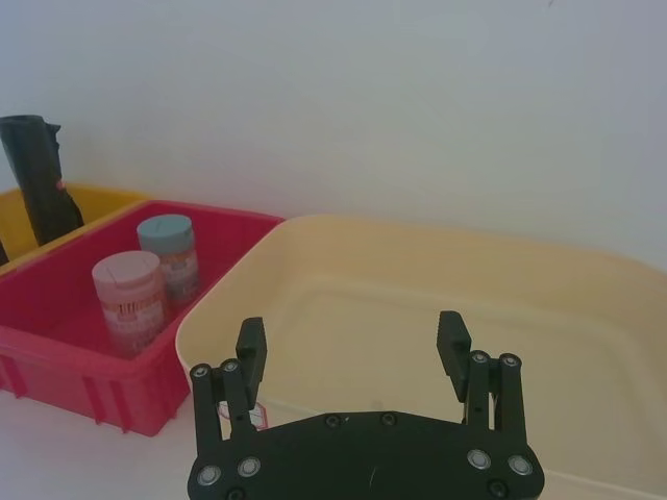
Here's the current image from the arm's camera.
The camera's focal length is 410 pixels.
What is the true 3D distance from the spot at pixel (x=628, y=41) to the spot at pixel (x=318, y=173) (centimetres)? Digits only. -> 28.8
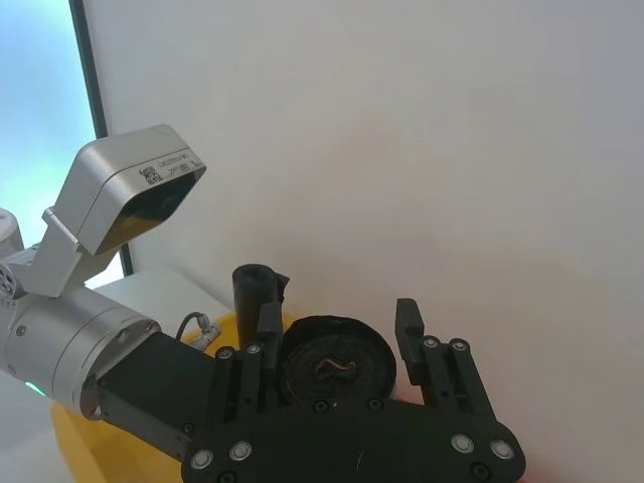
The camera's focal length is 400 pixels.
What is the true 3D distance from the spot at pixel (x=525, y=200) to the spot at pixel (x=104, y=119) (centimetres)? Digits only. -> 63.0
